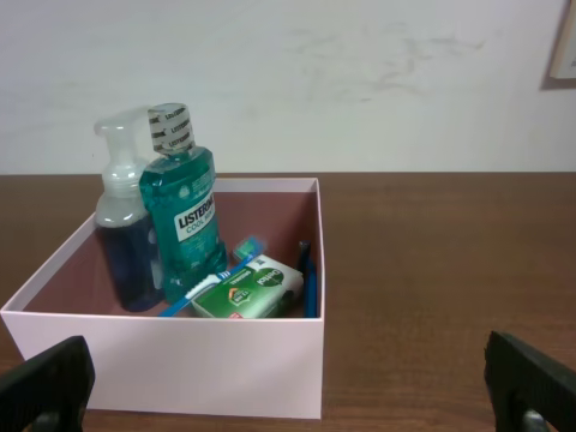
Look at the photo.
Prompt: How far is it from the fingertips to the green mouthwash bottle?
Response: 23.0 centimeters

